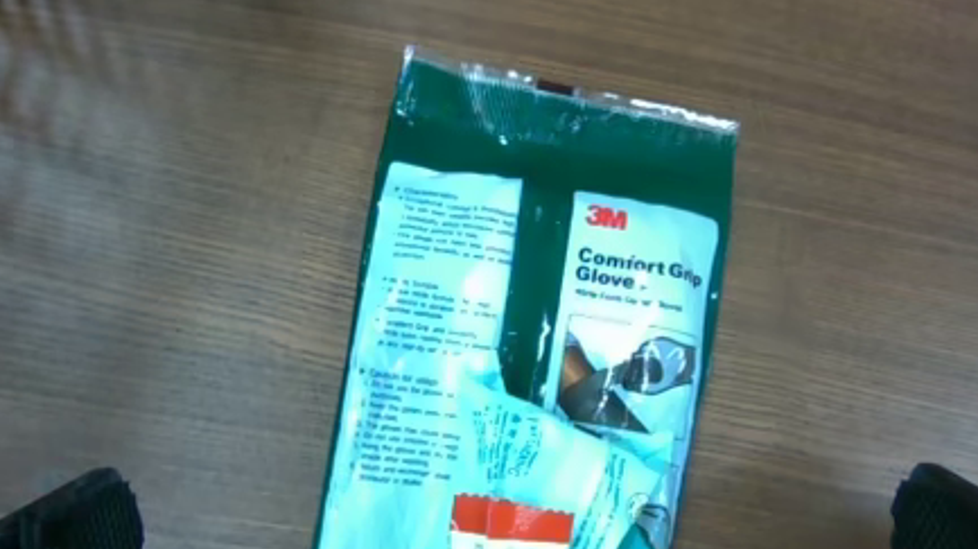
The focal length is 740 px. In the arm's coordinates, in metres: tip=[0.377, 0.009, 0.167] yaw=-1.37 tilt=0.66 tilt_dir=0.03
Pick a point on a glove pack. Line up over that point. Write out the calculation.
Glove pack: at (554, 362)
Going straight down, the gripper lands at: (464, 441)
Offset right in the picture ~ 0.034 m
Offset up in the picture ~ 0.026 m
Picture right, in the arm's axes = (cos(yaw), sin(yaw)) = (cos(-1.37), sin(-1.37)) = (0.199, -0.980)
Picture up, in the arm's axes = (-sin(yaw), cos(yaw)) = (0.980, 0.199)
Move = offset right * picture right + offset up * picture up = 0.034 * (0.199, -0.980) + 0.026 * (0.980, 0.199) = (0.032, -0.028) m
Goal = tip + move = (0.377, 0.009) + (0.032, -0.028) = (0.409, -0.019) m
Distance to move = sqrt(0.032**2 + (-0.028)**2) = 0.043 m
Lined up to begin with (within 0.02 m)? 0.043 >= 0.02, so no
